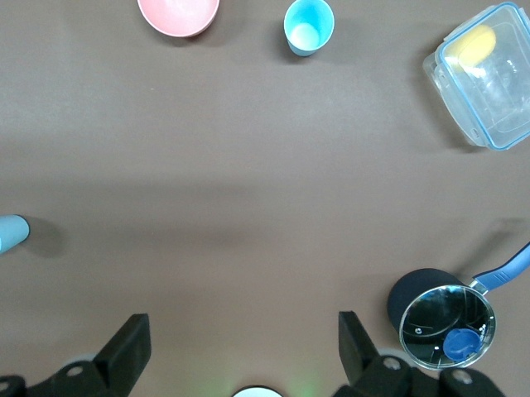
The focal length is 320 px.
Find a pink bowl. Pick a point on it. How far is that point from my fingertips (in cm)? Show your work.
Where the fingertips would meet: pixel (245, 316), depth: about 16.4 cm
Pink bowl: pixel (177, 18), depth: about 54.9 cm
Forward = object depth - fingertip depth = 54.9 - 16.4 = 38.5 cm
Right of the fingertips: about -14.4 cm
Down from the fingertips: about -37.3 cm
Distance = sqrt(forward^2 + right^2 + down^2) = sqrt(38.5^2 + (-14.4)^2 + (-37.3)^2) = 55.5 cm
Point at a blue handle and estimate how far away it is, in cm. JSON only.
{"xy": [492, 279], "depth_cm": 55.5}
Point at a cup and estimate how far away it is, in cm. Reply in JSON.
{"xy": [13, 225], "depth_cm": 59.9}
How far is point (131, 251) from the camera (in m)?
0.651
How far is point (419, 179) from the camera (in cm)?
60.5
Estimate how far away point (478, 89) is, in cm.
51.7
